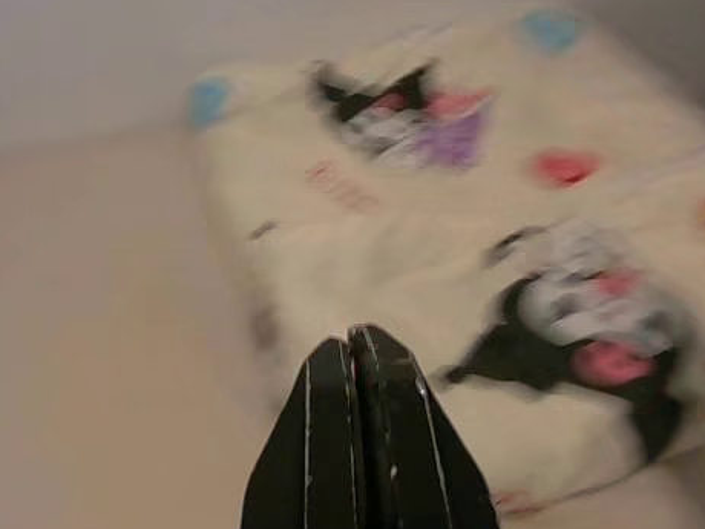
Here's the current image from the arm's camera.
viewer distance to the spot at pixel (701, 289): 56.2 cm.
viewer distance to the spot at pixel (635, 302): 54.1 cm.
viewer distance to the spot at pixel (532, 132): 85.9 cm.
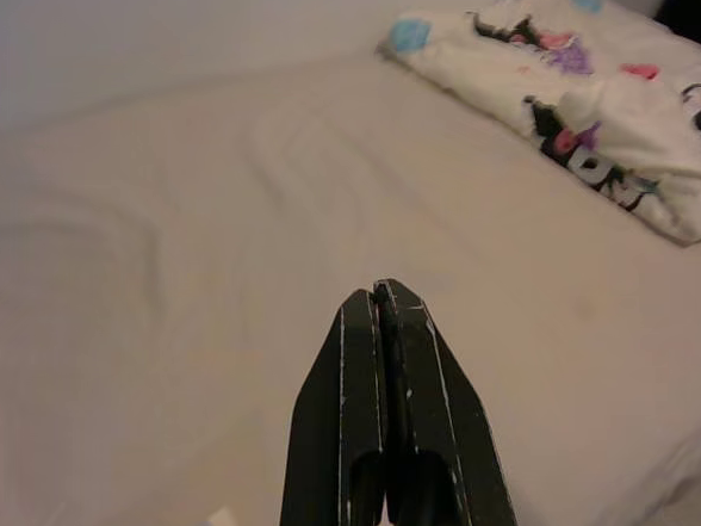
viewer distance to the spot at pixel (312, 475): 6.6 cm.
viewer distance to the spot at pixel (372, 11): 98.5 cm.
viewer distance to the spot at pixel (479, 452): 6.8 cm.
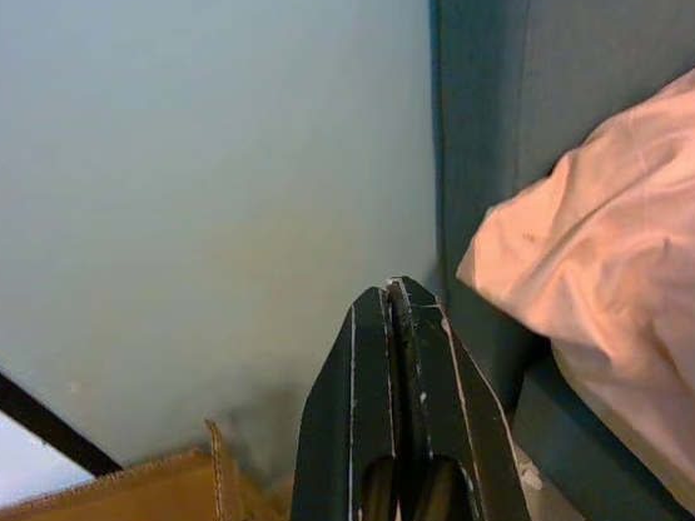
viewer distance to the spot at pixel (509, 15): 32.2 cm.
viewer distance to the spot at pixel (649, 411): 39.0 cm.
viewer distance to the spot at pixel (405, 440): 7.2 cm.
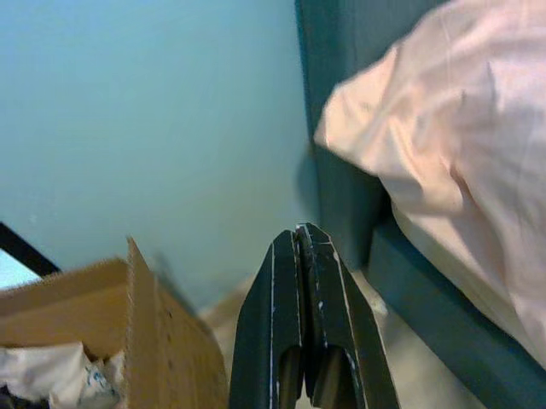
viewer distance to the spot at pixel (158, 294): 42.1 cm.
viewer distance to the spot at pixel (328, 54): 39.2 cm.
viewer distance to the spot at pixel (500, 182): 29.6 cm.
